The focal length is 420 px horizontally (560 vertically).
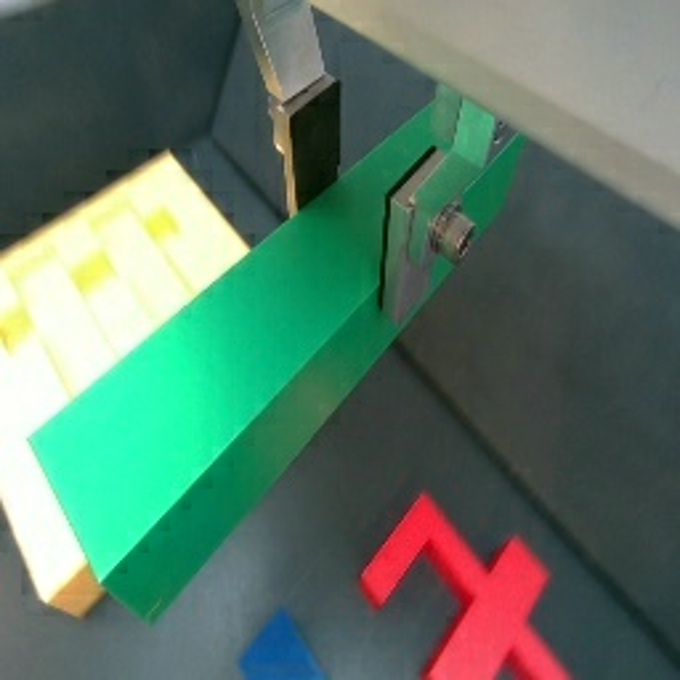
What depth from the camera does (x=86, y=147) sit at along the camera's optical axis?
439 mm

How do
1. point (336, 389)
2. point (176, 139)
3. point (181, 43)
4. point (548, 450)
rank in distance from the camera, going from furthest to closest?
point (176, 139), point (181, 43), point (548, 450), point (336, 389)

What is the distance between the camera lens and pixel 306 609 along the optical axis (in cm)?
30.7

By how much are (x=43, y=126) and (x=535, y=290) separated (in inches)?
18.71

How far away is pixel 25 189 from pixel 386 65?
1.230 ft

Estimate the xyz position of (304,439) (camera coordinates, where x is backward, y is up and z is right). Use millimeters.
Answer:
(-153, -28, -10)

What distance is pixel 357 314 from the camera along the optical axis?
0.143 meters

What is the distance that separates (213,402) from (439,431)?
29.2cm

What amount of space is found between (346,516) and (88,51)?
41.6 cm

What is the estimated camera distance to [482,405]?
367 millimetres

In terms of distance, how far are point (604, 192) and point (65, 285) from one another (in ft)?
1.473

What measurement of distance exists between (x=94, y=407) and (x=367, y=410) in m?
0.284

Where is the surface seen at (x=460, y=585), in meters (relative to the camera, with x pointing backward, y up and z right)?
(-0.301, -0.135, 0.094)

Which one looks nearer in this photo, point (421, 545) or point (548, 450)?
point (421, 545)

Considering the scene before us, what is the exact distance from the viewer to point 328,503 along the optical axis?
342mm

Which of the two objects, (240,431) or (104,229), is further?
(104,229)

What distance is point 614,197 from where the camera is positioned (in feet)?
1.015

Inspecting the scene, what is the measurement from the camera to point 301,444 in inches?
6.04

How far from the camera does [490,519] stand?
13.57 inches

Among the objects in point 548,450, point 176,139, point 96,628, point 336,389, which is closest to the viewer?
point 336,389

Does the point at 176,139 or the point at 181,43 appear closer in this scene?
the point at 181,43

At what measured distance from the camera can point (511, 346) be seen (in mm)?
353

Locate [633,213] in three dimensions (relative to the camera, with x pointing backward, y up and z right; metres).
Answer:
(-0.304, 0.070, 0.223)
